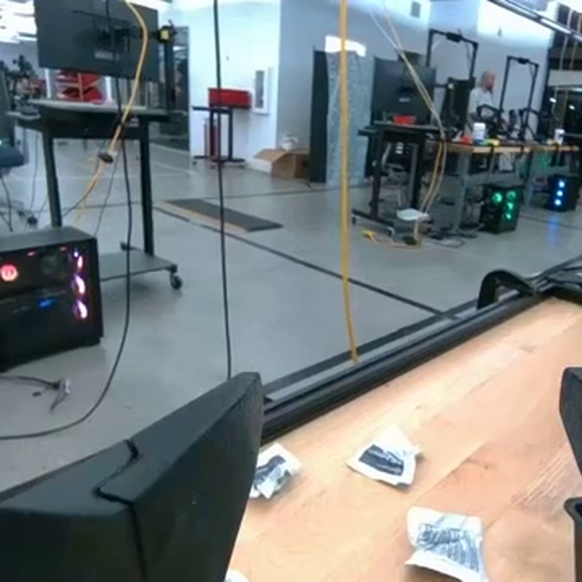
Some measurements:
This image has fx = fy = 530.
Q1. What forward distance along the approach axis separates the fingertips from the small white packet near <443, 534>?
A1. 14.7 centimetres

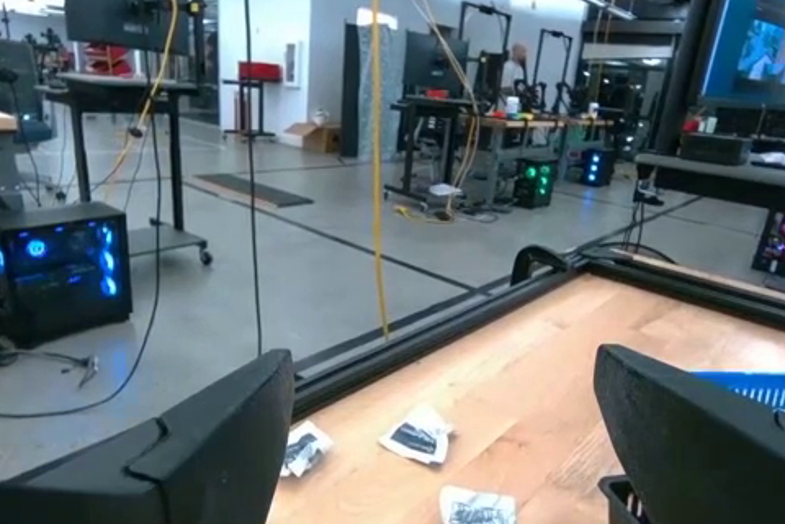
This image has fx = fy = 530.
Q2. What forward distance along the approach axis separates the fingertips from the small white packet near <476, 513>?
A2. 14.7 centimetres

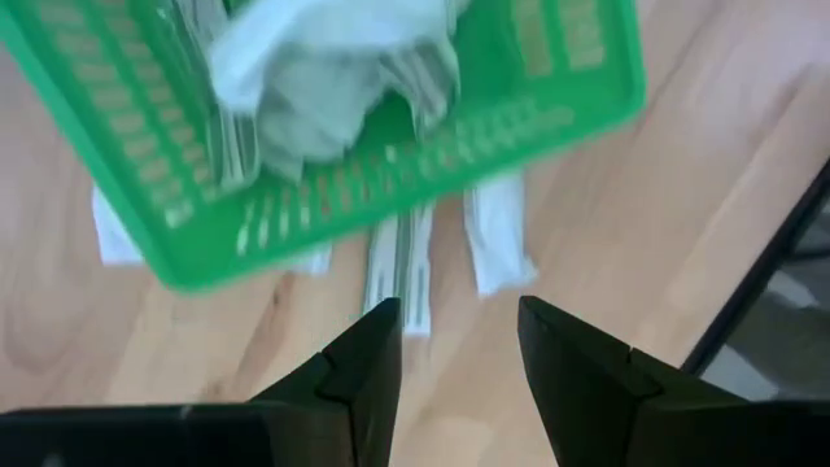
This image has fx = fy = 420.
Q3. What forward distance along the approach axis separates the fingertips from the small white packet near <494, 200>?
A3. 8.1 centimetres

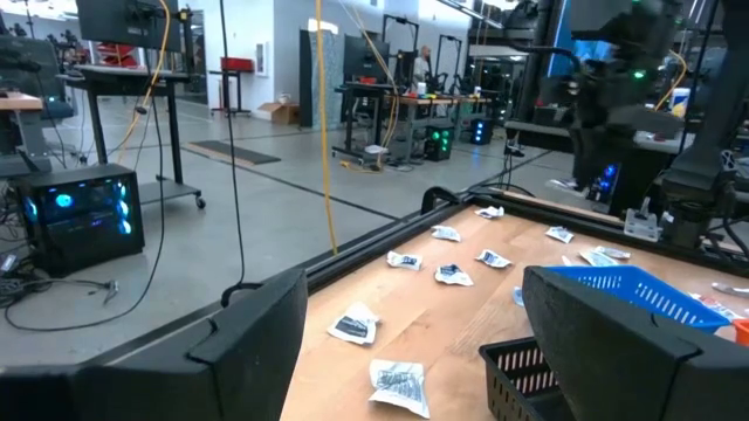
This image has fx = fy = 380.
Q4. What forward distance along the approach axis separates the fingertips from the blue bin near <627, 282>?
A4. 28.4 centimetres

